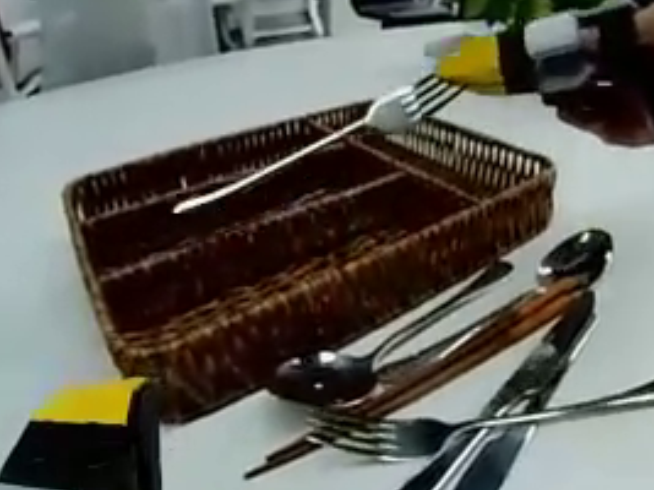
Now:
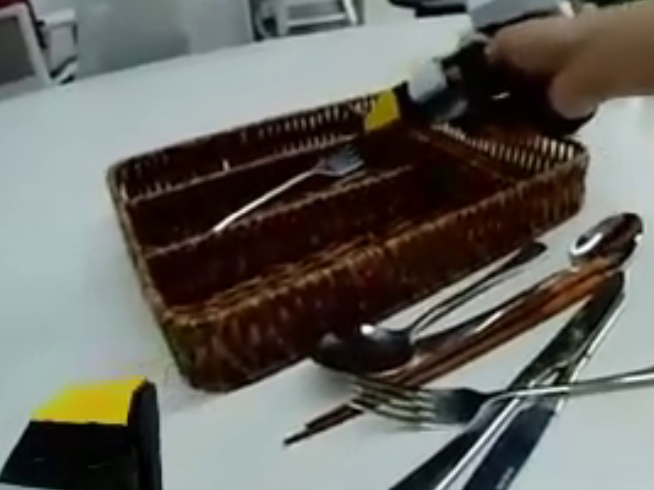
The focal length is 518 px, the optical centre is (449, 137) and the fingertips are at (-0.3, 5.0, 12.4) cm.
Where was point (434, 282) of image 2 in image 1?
[396, 306]
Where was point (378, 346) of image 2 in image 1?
[339, 374]
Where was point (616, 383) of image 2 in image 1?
[586, 410]
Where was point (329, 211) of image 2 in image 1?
[286, 232]
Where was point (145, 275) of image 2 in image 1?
[98, 301]
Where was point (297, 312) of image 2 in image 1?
[253, 340]
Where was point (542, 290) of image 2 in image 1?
[510, 312]
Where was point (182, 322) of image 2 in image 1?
[133, 352]
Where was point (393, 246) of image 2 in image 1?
[351, 269]
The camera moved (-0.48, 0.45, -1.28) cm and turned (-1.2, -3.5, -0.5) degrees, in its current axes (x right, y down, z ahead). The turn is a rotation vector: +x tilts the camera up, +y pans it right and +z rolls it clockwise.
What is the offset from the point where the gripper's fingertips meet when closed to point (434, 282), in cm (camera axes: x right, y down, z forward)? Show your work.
Match in image 1: (396, 306)
Lens distortion: too large to triangulate
Depth by eye ≈ 31.6 cm
Right of the camera ≈ -0.9 cm
Down from the camera ≈ 9.1 cm
From the fingertips = (right, down, depth) - fingertips = (-0.9, 9.1, 31.6) - (-0.3, 5.0, 12.4) = (-0.6, 4.1, 19.2) cm
Would closing now pinch that exact spot? no
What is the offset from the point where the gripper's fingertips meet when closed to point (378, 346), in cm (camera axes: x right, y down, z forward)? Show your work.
Match in image 1: (339, 374)
Lens distortion: too large to triangulate
Depth by eye ≈ 25.3 cm
Right of the camera ≈ -3.7 cm
Down from the camera ≈ 10.8 cm
From the fingertips = (right, down, depth) - fingertips = (-3.7, 10.8, 25.3) - (-0.3, 5.0, 12.4) = (-3.4, 5.8, 12.9) cm
Would closing now pinch that exact spot? no
